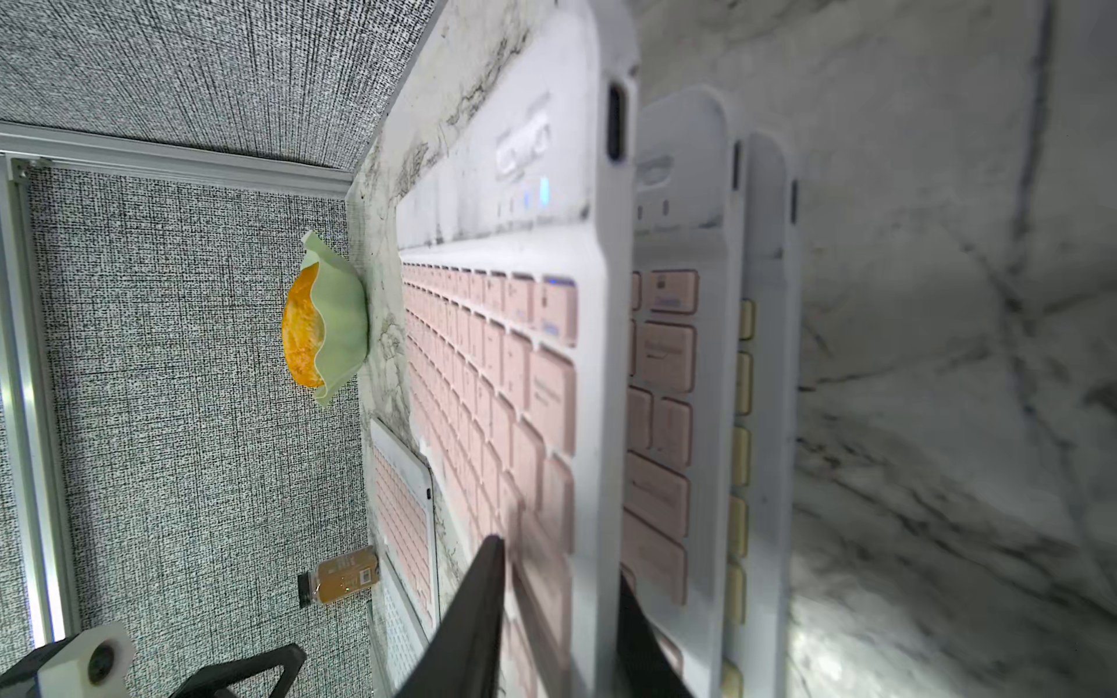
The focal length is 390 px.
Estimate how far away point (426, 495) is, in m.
0.343
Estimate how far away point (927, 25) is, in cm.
6.7
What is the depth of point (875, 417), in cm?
7.7
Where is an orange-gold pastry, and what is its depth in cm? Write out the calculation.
Location: (304, 330)
Edges: (302, 270), (302, 385)
Apparent span = 385 - 270 = 115 px
Physical span: about 14.1 cm
Depth = focal length * physical span / apparent span = 390 * 14.1 / 115 = 47.8 cm
